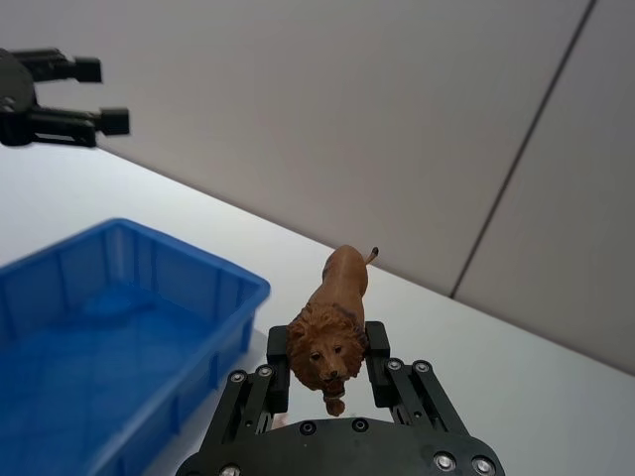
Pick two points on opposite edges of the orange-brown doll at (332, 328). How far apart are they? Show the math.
Actual size ≈ 3.0 cm
Edge pixels: (290, 324), (364, 332)
Apparent size = sqrt((364 - 290)^2 + (332 - 324)^2) = 74 px
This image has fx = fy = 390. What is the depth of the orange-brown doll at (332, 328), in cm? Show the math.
Depth = focal length * actual size / apparent size = 390 * 3.0 / 74 = 15.8 cm
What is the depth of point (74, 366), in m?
0.313
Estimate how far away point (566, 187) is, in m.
0.413
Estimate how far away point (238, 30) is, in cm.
50.7
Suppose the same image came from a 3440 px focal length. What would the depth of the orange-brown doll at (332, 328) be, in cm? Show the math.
Depth = focal length * actual size / apparent size = 3440 * 3.0 / 74 = 139.5 cm
